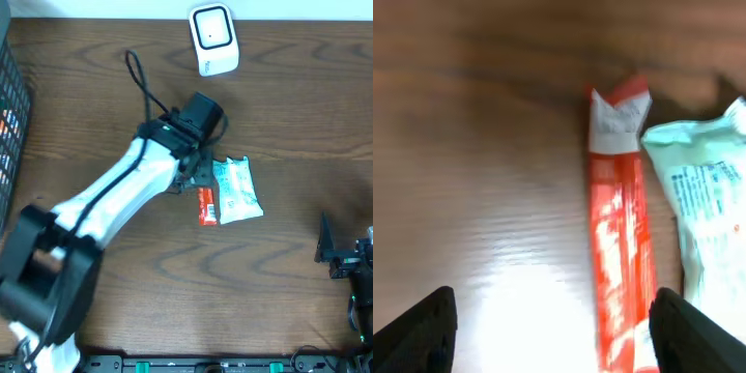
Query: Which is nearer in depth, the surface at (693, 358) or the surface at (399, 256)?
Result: The surface at (693, 358).
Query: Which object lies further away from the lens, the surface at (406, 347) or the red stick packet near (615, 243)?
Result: The red stick packet near (615, 243).
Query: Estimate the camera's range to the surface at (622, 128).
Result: About 5.1 inches.
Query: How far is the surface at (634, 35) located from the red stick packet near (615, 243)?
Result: About 3.5 inches.
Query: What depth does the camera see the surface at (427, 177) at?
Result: About 5.7 inches.
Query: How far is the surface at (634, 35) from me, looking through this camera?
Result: About 5.6 inches.
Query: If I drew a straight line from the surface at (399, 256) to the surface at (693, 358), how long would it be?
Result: About 5.1 inches.
